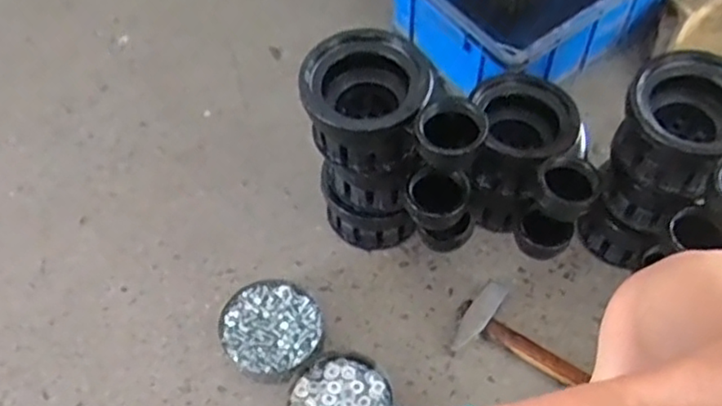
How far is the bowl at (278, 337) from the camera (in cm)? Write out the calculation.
Endpoints: (218, 331), (324, 331)
Physical size: about 14.1 cm
Size in pixels = 324 - 218 = 106 px
Focal length: about 650 px
Distance = focal length * physical size / size in pixels = 650 * 14.1 / 106 = 86.5 cm
